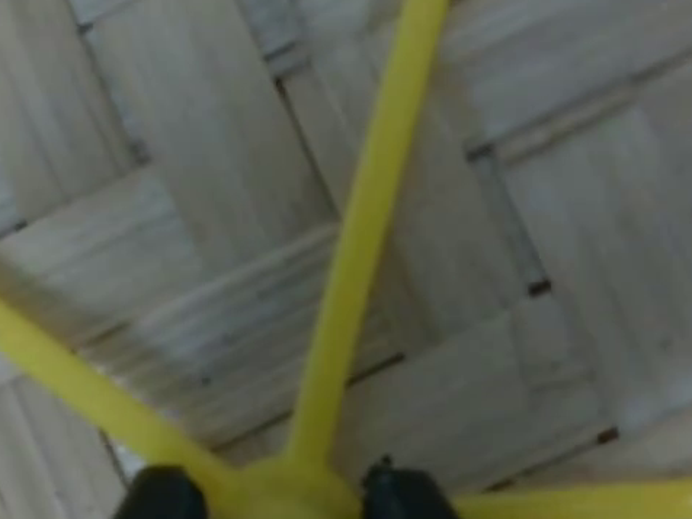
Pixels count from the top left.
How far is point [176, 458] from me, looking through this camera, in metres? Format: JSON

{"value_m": 0.115}

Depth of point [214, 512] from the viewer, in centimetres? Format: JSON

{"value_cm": 10.9}

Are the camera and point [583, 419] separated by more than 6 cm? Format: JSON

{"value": true}

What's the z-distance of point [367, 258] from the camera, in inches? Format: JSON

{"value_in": 4.6}

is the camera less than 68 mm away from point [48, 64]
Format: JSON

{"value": false}

